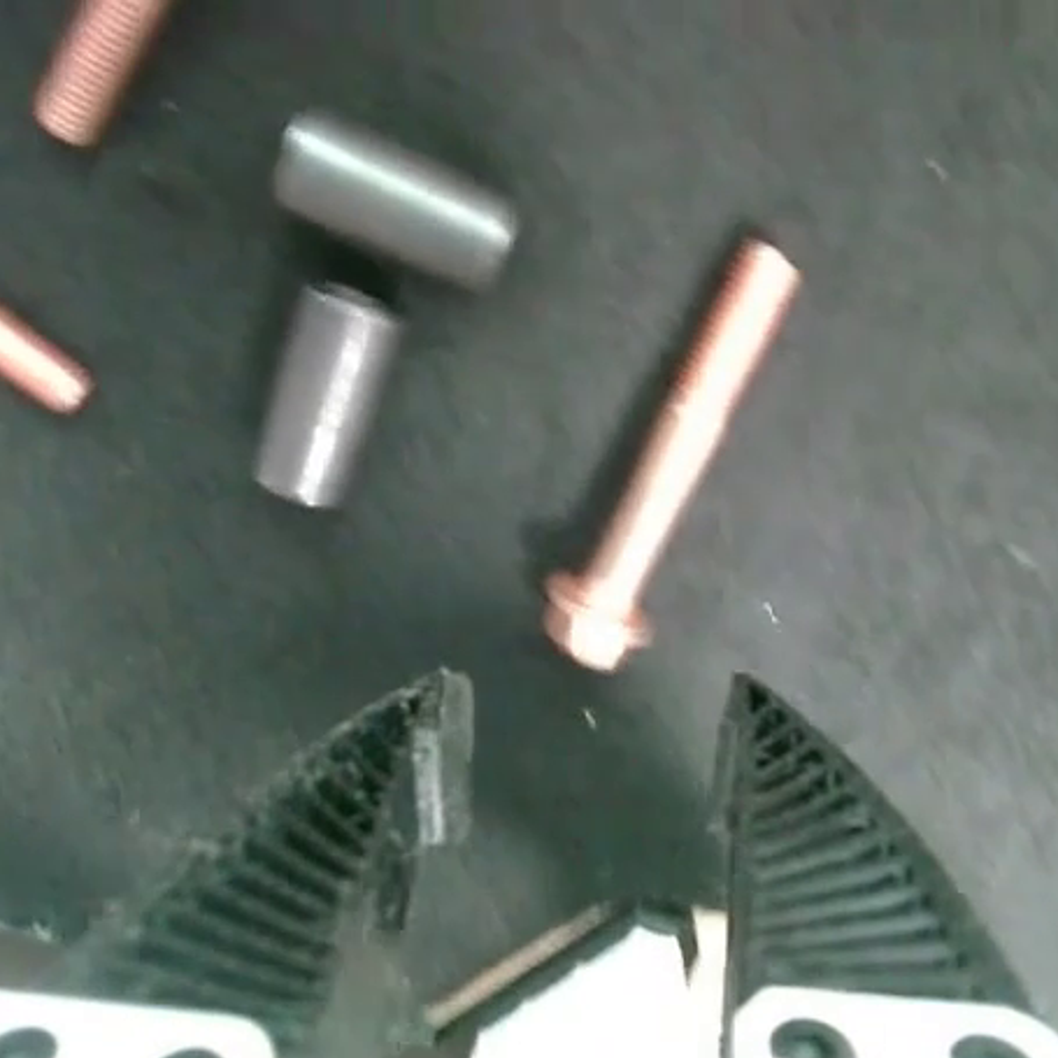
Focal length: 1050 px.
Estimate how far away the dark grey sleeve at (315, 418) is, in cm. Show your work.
Real size ≈ 3.6 cm
Endpoints: (289, 498), (358, 293)
Apparent size = √((358 − 289)² + (498 − 293)²) = 216 px
Depth = focal length × real size ÷ apparent size = 1050 × 3.6 ÷ 216 = 17.5 cm
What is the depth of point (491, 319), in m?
0.177
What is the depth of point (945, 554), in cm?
19.0
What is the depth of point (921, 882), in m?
0.096
